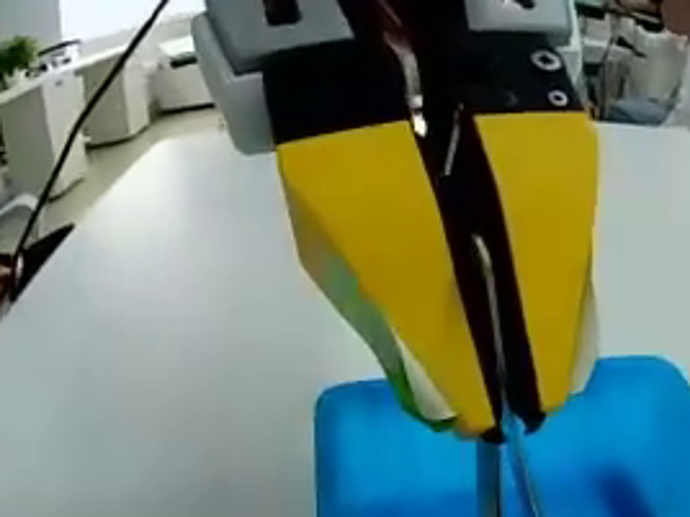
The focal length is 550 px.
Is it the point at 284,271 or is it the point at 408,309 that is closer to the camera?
the point at 408,309

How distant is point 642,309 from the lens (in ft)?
0.91

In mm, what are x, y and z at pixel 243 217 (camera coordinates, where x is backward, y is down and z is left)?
(-433, -34, 83)

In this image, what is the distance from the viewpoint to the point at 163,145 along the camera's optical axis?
0.68 metres

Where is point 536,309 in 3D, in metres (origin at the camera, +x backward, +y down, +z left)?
(-0.073, 0.007, -0.027)

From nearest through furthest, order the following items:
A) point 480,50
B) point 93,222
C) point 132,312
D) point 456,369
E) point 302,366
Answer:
point 456,369, point 480,50, point 302,366, point 132,312, point 93,222

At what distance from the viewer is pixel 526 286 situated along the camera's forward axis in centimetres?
7.4

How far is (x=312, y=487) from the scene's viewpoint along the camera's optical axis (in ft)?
0.64

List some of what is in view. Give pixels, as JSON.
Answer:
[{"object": "tweezers", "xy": [500, 484]}]

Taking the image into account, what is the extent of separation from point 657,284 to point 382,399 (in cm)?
23.0

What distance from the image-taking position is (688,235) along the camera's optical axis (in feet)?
1.19

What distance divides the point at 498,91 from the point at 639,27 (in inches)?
82.19

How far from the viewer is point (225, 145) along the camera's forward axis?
0.64 m

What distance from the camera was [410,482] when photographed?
6.92 inches

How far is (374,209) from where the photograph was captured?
0.261ft

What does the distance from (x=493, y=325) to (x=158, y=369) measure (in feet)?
0.76

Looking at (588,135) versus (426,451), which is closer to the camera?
(588,135)

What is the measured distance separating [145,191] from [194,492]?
38.7 centimetres
